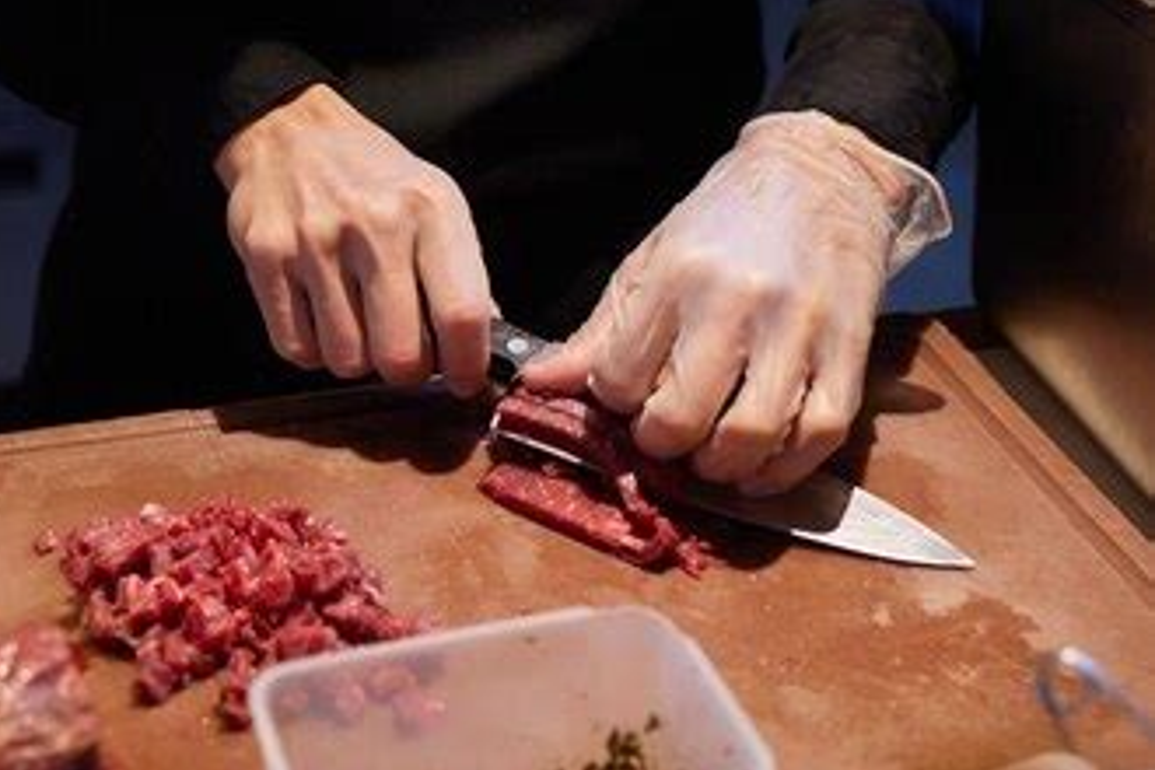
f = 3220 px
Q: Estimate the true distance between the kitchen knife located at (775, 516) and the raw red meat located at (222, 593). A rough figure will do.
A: roughly 197 mm
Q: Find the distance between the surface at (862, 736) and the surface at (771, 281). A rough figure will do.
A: roughly 169 mm
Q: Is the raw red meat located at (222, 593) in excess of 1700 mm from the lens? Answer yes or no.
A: no
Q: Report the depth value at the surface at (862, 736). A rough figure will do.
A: roughly 1037 mm
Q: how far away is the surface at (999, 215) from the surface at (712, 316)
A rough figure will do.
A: roughly 162 mm
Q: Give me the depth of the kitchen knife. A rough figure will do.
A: roughly 1122 mm
